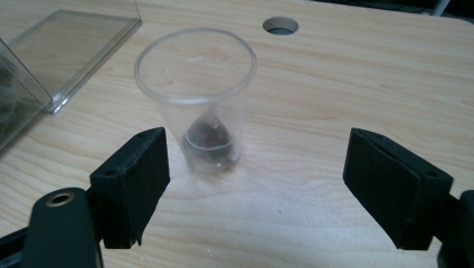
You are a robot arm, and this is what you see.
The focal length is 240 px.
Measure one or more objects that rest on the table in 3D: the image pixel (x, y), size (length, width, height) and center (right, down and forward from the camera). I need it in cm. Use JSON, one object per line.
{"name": "clear plastic cup", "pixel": [198, 79], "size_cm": [6.7, 6.7, 9.3], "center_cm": [-2.3, -1.4, 18.0]}

